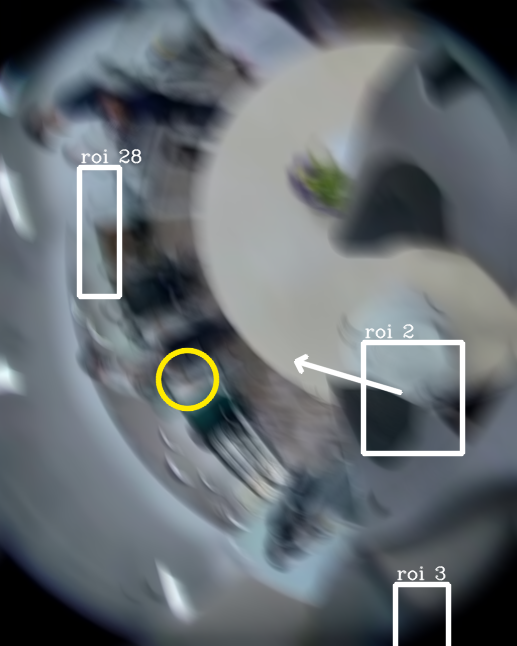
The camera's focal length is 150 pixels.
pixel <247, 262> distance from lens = 44.5 cm
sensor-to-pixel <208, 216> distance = 49.0 cm
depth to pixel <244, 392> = 255.1 cm
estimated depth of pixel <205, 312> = 246.9 cm
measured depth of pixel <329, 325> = 33.8 cm
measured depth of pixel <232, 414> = 238.4 cm
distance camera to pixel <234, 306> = 56.5 cm
